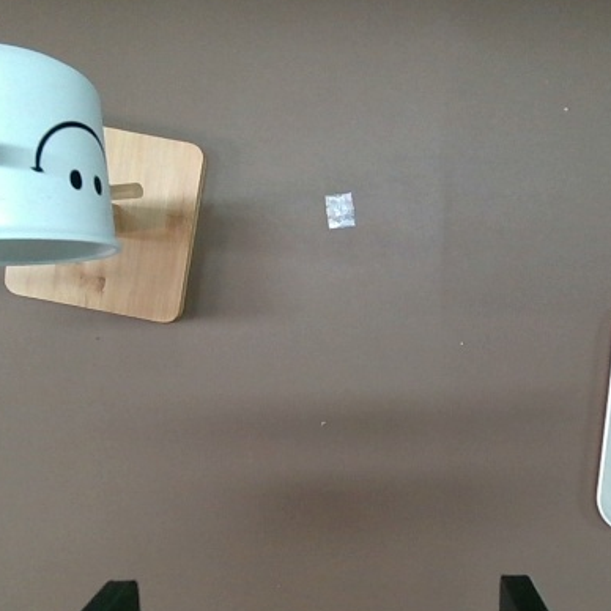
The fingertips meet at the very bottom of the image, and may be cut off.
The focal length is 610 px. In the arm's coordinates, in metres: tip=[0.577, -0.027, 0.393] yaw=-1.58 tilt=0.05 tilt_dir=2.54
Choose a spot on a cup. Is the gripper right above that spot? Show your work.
Cup: pixel (5, 188)
Going straight down, the gripper lands at: (364, 371)
Offset right in the picture ≈ -0.149 m
Offset up in the picture ≈ 0.127 m
Picture right, in the arm's axes = (cos(yaw), sin(yaw)) = (cos(-1.58), sin(-1.58)) = (-0.009, -1.000)
Picture up, in the arm's axes = (-sin(yaw), cos(yaw)) = (1.000, -0.009)
Move = offset right * picture right + offset up * picture up = -0.149 * (-0.009, -1.000) + 0.127 * (1.000, -0.009) = (0.128, 0.148) m
Goal = tip + move = (0.577, -0.027) + (0.128, 0.148) = (0.705, 0.121) m
Distance to move = sqrt(0.128^2 + 0.148^2) = 0.196 m
Lined up (within 0.02 m)? 0.196 >= 0.02, so no
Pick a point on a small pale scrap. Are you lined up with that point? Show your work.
Small pale scrap: pixel (337, 203)
Going straight down, the gripper lands at: (364, 371)
Offset right in the picture ≈ -0.021 m
Offset up in the picture ≈ 0.152 m
Picture right, in the arm's axes = (cos(yaw), sin(yaw)) = (cos(-1.58), sin(-1.58)) = (-0.009, -1.000)
Picture up, in the arm's axes = (-sin(yaw), cos(yaw)) = (1.000, -0.009)
Move = offset right * picture right + offset up * picture up = -0.021 * (-0.009, -1.000) + 0.152 * (1.000, -0.009) = (0.152, 0.020) m
Goal = tip + move = (0.577, -0.027) + (0.152, 0.020) = (0.729, -0.007) m
Distance to move = sqrt(0.152^2 + 0.020^2) = 0.153 m
Lined up (within 0.02 m)? 0.153 >= 0.02, so no
